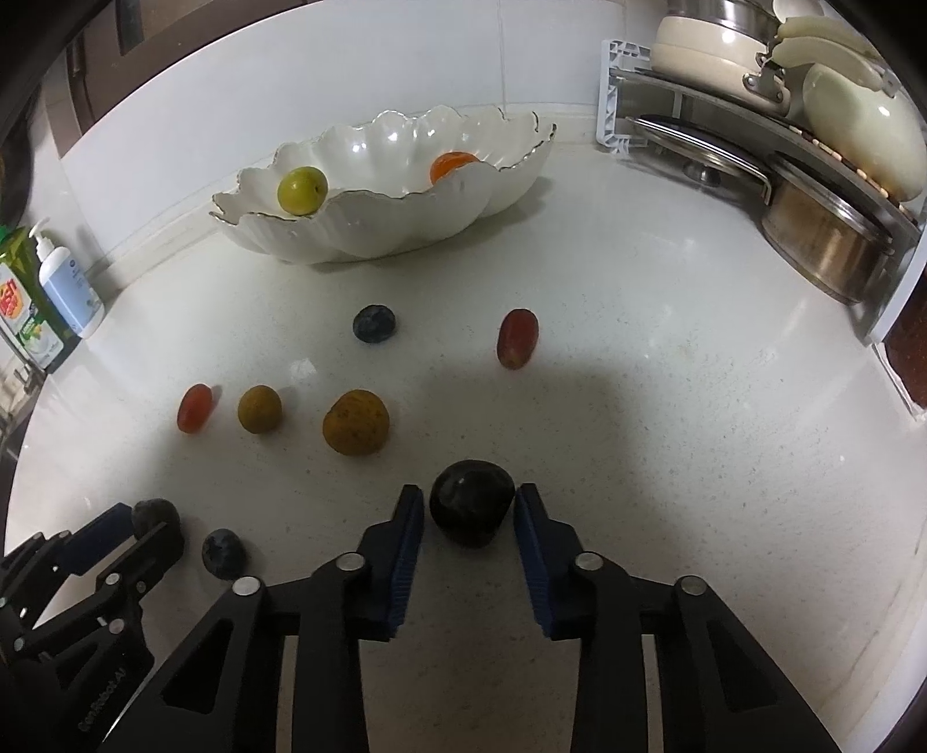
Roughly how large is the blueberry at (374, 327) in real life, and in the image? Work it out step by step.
Real size ≈ 2.0 cm
Edges: (374, 304), (374, 343)
Size in the image = 343 - 304 = 39 px
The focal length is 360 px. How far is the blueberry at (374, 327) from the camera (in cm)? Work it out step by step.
Depth = focal length · real size / size in the image = 360 · 2.0 / 39 = 18.5 cm
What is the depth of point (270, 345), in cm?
19.1
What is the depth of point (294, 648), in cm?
9.8
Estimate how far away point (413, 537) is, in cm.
9.9
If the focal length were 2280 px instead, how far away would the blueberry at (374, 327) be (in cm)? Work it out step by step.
Depth = focal length · real size / size in the image = 2280 · 2.0 / 39 = 116.9 cm
